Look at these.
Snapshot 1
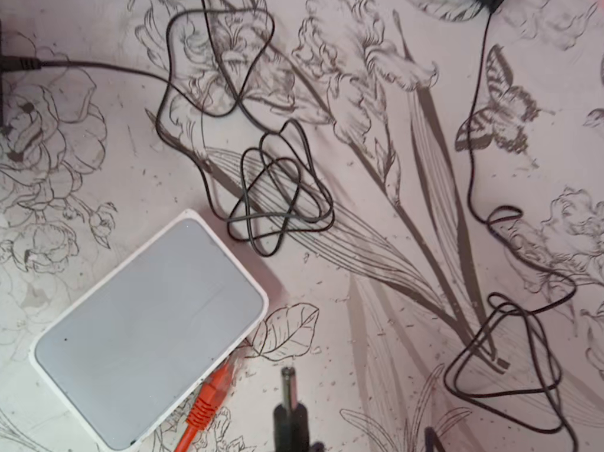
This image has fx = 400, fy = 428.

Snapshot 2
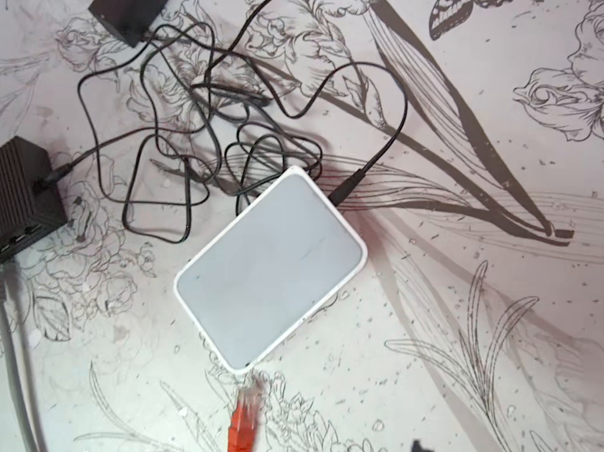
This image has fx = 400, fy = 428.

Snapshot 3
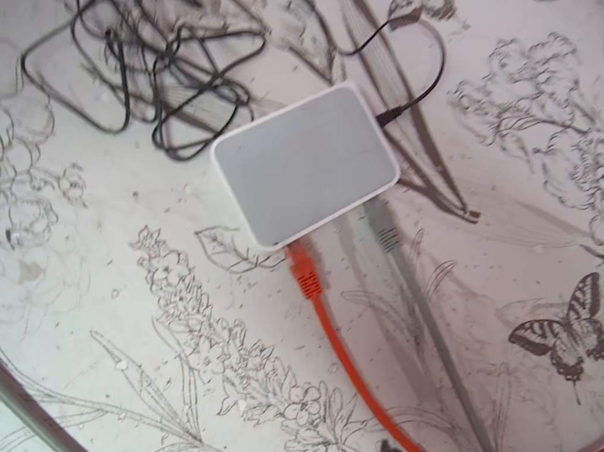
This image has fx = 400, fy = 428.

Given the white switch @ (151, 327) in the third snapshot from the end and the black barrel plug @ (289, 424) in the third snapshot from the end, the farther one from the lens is the white switch.
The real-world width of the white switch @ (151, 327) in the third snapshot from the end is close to 0.069 m.
